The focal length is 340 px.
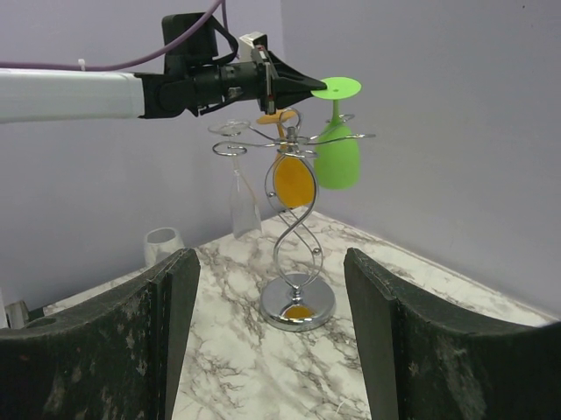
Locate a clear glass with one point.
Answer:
[241, 193]

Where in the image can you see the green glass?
(337,161)

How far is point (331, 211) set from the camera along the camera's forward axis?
0.997 metres

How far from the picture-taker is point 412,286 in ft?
0.325

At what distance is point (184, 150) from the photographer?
0.831 meters

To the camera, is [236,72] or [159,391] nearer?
[159,391]

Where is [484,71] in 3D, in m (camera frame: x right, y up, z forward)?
(0.339, 0.239, 0.573)

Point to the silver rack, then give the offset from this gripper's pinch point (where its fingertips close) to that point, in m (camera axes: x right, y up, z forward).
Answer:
(298, 306), offset (0.034, -0.154, 0.482)

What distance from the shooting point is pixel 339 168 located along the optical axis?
1.849 feet

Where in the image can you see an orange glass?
(291, 179)

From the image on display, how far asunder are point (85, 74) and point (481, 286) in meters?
0.764

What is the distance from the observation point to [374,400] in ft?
0.336

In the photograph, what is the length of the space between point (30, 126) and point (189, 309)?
0.683 m

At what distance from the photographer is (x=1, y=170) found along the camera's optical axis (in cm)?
62.1

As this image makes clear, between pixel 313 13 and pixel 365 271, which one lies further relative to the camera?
pixel 313 13

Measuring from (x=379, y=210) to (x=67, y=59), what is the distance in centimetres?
73.7

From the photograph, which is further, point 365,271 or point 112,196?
point 112,196

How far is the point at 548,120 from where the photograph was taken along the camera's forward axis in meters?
0.527

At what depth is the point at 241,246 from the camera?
0.871m

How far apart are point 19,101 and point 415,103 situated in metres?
0.647

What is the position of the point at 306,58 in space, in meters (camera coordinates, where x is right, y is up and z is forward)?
(0.060, 0.399, 0.882)
